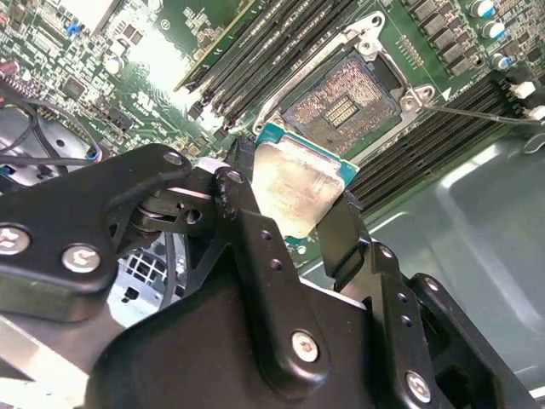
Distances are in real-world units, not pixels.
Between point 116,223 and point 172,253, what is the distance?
0.157 meters

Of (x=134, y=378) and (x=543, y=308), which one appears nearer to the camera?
(x=134, y=378)

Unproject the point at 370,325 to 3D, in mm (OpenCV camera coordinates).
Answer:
(26, 31, 86)

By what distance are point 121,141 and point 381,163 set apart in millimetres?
183

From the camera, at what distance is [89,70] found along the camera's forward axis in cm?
20.8

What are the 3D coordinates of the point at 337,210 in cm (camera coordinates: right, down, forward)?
(2.9, 0.3, 14.7)

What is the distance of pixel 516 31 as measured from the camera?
19.2 cm

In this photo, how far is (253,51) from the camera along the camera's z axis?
19.8 centimetres

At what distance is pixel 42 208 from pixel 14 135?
228mm

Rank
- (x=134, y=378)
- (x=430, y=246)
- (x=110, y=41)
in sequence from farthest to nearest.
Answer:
(x=430, y=246)
(x=110, y=41)
(x=134, y=378)

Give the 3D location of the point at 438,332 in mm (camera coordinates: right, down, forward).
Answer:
(51, 39, 101)

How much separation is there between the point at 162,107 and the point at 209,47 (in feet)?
0.168

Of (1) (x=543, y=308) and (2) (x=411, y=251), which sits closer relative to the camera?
(1) (x=543, y=308)

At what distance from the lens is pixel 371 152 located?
9.29 inches

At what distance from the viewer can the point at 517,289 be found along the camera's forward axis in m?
0.167

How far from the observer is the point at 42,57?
0.204 meters

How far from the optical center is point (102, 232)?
6.7 cm

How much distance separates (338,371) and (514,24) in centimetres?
22.0

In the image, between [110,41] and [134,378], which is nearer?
[134,378]

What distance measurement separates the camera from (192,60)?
0.203 meters

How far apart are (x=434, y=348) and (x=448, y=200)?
16.0 cm

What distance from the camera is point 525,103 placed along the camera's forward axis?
0.199 m

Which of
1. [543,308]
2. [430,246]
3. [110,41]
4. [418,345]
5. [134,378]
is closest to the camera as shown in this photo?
[134,378]
